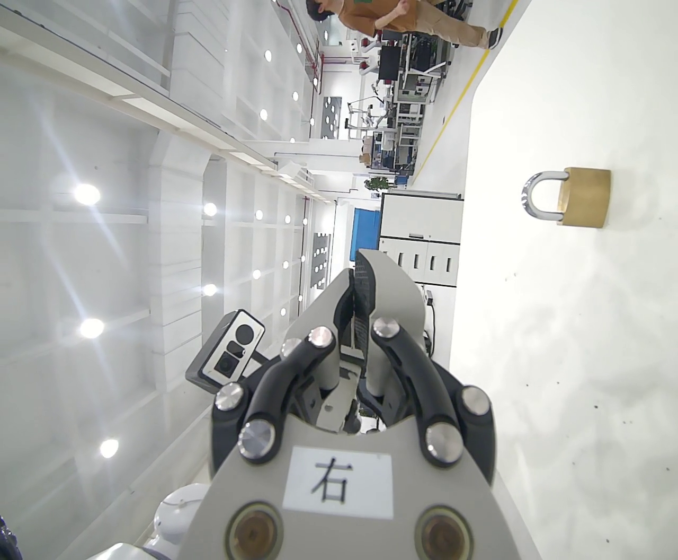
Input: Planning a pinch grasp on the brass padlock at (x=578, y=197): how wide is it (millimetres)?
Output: Looks like 43 millimetres.
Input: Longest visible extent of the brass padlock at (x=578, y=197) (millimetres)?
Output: Best guess, 64 millimetres.
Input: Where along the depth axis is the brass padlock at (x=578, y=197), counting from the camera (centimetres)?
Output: The camera is 17.7 centimetres from the brass padlock at (x=578, y=197).
